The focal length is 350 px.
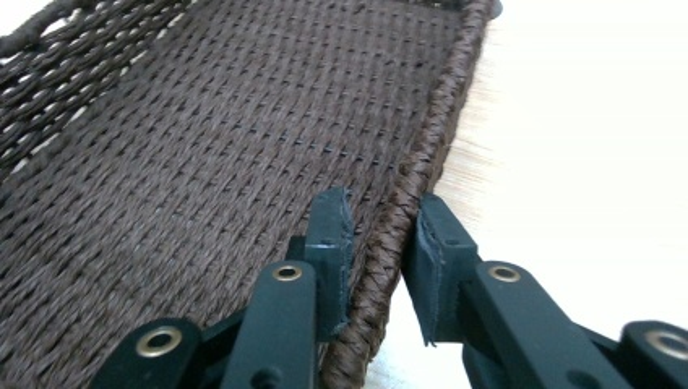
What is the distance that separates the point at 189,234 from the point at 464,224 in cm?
16.4

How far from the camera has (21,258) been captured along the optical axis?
0.647 feet

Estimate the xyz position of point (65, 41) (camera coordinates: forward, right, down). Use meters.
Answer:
(0.225, -0.178, -0.098)

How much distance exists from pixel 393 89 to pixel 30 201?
0.796ft

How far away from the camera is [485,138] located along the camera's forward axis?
25.0 centimetres

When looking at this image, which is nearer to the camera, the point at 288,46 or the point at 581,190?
the point at 581,190

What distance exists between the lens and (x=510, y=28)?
0.307 metres

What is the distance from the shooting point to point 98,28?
242mm

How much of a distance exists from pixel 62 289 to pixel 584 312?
282mm

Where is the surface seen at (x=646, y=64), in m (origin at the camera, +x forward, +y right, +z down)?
(0.281, 0.243, -0.104)

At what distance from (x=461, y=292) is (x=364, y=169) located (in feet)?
0.487

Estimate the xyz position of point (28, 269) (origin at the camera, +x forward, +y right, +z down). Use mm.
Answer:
(193, -174, 42)

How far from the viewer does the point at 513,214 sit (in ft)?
0.722

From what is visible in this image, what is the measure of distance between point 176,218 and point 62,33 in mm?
141

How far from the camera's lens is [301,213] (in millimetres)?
205

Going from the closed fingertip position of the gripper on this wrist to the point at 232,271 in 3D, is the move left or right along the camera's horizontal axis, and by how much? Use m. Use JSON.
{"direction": "left", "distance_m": 0.068}

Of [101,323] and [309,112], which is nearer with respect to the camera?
[101,323]

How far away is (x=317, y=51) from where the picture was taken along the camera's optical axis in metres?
0.273

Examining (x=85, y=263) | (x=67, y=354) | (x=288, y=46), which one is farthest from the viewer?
(x=288, y=46)

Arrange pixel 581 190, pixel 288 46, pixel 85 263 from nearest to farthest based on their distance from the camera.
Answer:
pixel 85 263, pixel 581 190, pixel 288 46

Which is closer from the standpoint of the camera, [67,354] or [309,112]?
[67,354]

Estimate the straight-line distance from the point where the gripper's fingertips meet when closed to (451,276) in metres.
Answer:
0.041

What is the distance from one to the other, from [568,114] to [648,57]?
0.100m

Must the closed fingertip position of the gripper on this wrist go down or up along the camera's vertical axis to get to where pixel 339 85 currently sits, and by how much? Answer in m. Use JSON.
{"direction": "up", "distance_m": 0.085}

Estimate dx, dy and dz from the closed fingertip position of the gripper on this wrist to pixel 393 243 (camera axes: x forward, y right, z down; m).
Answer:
(-0.020, 0.004, 0.007)

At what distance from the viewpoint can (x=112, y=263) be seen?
19.4cm

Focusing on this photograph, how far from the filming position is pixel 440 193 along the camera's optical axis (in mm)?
229
